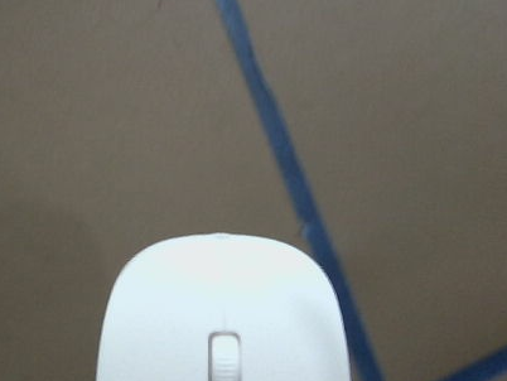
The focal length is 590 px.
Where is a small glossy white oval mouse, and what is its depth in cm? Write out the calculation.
Position in the image: (223, 361)
Endpoints: (100, 353), (346, 353)
Size in pixels = 346 - 100 = 246 px
Real size ~ 5.0 cm
Distance = focal length * real size / size in pixels = 590 * 5.0 / 246 = 12.0 cm
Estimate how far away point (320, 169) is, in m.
0.253
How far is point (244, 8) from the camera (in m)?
0.257
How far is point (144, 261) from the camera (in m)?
0.124
